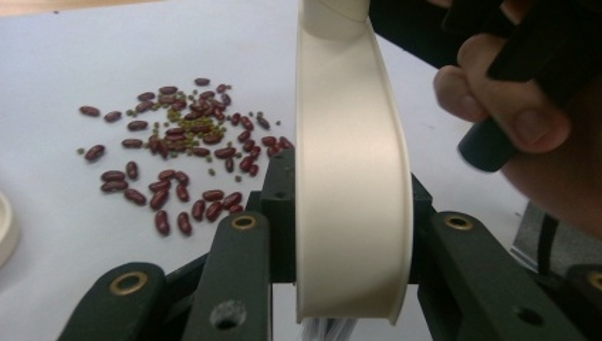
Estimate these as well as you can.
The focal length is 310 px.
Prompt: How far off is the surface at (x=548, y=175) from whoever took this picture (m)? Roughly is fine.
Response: 0.14 m

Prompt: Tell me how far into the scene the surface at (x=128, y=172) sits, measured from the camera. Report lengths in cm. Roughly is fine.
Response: 22 cm

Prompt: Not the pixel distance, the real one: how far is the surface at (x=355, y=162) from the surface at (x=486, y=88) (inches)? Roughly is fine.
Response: 3 in

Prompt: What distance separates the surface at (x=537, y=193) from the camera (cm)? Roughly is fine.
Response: 15 cm

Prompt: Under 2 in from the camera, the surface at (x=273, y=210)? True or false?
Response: False

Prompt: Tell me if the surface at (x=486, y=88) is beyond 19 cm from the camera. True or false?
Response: False

